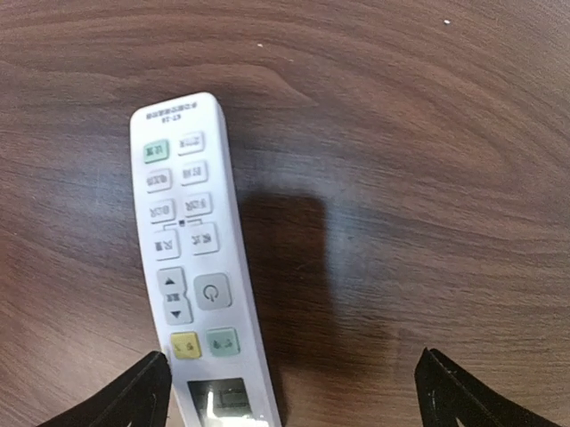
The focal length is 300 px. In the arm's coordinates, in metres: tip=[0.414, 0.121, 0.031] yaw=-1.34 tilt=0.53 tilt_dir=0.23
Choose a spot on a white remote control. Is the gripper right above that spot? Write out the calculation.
White remote control: at (192, 253)
Going straight down, the gripper lands at: (294, 352)
Gap right in the picture ≈ -0.033 m
Gap up in the picture ≈ 0.042 m
Picture right, in the arm's axes = (cos(yaw), sin(yaw)) = (cos(-1.34), sin(-1.34)) = (0.229, -0.973)
Picture up, in the arm's axes = (-sin(yaw), cos(yaw)) = (0.973, 0.229)
Move = gap right * picture right + gap up * picture up = -0.033 * (0.229, -0.973) + 0.042 * (0.973, 0.229) = (0.033, 0.042) m
Target = tip + move = (0.414, 0.121) + (0.033, 0.042) = (0.447, 0.163) m
Distance to move = sqrt(0.033^2 + 0.042^2) = 0.053 m
Lined up (within 0.02 m)? 0.053 >= 0.02, so no
